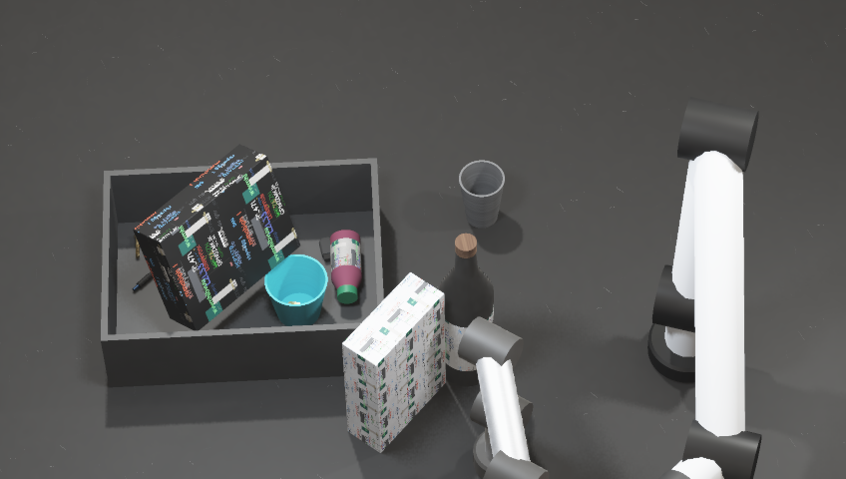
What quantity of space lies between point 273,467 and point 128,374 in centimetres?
25.4

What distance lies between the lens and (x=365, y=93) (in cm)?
467.2

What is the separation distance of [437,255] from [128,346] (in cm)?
50.1

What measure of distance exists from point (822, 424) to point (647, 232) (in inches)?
16.23

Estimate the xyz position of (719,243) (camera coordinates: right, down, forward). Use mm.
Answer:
(397, 6, 4067)

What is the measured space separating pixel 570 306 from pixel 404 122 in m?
0.422

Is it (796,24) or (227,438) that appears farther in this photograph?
(796,24)

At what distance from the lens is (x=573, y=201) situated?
454.5 cm

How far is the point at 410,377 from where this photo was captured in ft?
13.892

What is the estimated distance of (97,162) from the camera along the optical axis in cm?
460.2

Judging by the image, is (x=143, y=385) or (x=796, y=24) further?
(x=796, y=24)

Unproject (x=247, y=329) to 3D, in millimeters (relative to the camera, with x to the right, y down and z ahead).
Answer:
(-246, 127, 4272)

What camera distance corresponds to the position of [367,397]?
13.759 ft

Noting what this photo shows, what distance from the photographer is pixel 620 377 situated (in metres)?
4.358

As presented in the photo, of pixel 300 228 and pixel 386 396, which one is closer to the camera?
pixel 386 396

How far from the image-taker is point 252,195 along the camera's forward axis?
430.3 centimetres

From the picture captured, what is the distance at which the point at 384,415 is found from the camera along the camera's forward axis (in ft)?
13.870
